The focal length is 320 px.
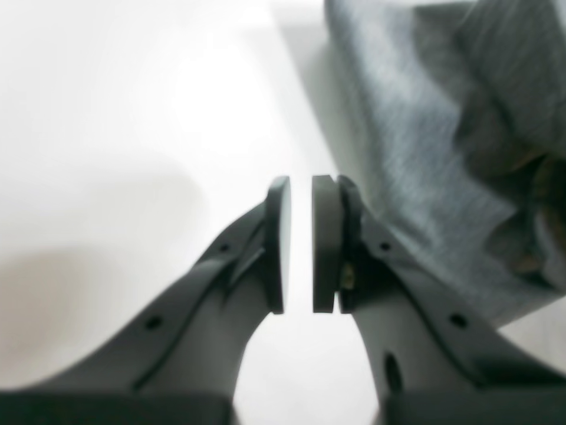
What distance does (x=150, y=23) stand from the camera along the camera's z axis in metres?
0.198

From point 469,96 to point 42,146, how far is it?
0.885ft

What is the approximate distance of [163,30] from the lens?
0.200 meters

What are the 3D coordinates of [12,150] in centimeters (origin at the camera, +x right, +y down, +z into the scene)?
(-13.8, -3.2, 17.5)

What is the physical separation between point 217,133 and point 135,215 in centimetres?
6.5

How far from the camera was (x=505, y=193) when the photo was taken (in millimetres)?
216

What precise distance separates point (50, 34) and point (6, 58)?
0.026m

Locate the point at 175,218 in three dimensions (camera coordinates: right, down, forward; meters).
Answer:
(-0.059, 0.004, 0.183)

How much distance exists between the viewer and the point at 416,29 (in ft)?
0.734

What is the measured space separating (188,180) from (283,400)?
13.6 cm

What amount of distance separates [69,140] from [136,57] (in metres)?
0.061

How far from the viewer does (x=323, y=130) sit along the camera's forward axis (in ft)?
0.685

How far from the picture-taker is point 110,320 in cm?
17.0

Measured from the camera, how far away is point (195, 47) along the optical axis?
202 millimetres

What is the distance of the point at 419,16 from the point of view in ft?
0.740

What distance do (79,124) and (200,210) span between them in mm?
78

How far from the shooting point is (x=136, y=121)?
189 millimetres

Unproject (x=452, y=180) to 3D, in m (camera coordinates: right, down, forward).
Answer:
(0.119, -0.022, 0.215)
